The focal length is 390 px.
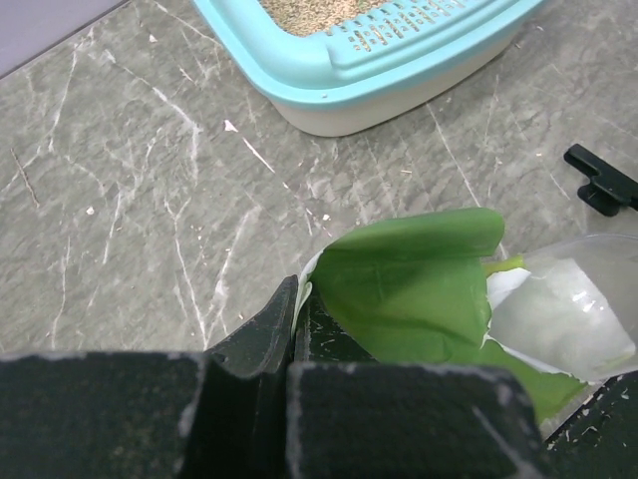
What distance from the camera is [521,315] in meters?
0.170

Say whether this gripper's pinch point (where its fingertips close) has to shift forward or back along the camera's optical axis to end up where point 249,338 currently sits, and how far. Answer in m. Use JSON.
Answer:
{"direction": "back", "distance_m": 0.060}

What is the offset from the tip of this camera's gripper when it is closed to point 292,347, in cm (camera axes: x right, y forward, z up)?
(0.0, -6.1, -0.6)

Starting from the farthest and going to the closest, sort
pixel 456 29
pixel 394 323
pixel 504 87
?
1. pixel 504 87
2. pixel 456 29
3. pixel 394 323

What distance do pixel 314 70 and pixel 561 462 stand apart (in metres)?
0.352

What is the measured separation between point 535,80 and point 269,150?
29.3 cm

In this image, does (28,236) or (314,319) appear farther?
(28,236)

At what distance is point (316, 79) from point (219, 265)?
0.192 meters

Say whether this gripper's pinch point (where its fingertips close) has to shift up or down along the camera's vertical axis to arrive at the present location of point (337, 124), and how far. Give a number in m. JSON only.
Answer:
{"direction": "up", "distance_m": 0.132}

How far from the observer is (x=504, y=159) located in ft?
1.251

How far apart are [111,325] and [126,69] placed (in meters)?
0.332

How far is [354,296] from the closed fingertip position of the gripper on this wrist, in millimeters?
20

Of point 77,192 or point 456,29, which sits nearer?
point 456,29

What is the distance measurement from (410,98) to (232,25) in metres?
0.180

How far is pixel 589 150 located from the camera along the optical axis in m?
0.373

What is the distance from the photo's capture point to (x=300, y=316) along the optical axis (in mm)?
105

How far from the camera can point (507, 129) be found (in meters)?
0.393

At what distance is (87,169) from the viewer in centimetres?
44.5

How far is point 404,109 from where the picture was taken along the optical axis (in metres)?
0.401

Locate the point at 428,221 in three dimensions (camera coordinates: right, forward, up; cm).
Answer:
(3.8, 13.3, 0.7)

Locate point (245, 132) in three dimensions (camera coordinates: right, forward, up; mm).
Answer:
(-80, 435, 123)

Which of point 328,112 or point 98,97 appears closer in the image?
point 328,112

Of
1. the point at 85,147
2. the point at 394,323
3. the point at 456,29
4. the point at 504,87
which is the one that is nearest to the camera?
the point at 394,323

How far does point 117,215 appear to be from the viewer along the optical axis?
0.417 meters

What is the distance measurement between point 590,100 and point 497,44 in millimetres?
113

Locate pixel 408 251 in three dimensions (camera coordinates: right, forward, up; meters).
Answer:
(0.032, 0.140, -0.004)

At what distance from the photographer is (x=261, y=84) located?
334 mm
